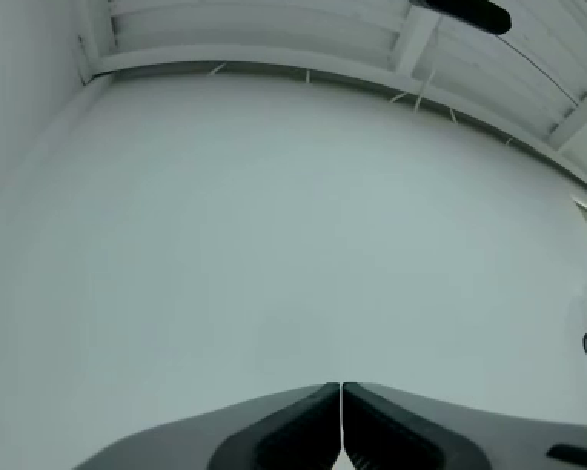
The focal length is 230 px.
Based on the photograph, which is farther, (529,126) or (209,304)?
(529,126)

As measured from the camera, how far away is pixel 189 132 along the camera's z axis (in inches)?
38.00

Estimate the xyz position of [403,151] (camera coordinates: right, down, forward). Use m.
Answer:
(0.532, -0.439, 1.068)

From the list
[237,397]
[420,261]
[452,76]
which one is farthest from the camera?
[452,76]

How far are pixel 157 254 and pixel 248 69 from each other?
1.298 metres

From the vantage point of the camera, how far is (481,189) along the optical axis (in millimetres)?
1011

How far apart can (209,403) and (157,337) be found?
0.685 ft

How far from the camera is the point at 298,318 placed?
0.580 meters

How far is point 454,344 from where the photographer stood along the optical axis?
1.817ft

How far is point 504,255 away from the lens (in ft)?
2.542

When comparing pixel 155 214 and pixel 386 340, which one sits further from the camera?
pixel 155 214

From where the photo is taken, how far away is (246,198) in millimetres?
787

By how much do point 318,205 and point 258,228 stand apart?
22.2 cm

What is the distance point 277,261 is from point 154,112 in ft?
3.298

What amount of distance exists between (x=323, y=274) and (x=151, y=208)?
0.596m

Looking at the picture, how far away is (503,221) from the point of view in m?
0.897

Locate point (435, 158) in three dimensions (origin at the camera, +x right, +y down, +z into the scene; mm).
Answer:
(734, -434, 1083)

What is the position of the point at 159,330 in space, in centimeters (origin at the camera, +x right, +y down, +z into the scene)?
(-34.9, 22.8, 53.2)

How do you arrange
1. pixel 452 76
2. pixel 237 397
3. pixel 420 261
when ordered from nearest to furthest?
1. pixel 237 397
2. pixel 420 261
3. pixel 452 76

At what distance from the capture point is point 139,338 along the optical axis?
0.515 meters

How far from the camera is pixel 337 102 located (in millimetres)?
1251

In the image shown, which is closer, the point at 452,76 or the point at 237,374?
the point at 237,374

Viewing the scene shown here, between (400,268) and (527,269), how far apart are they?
0.748 meters
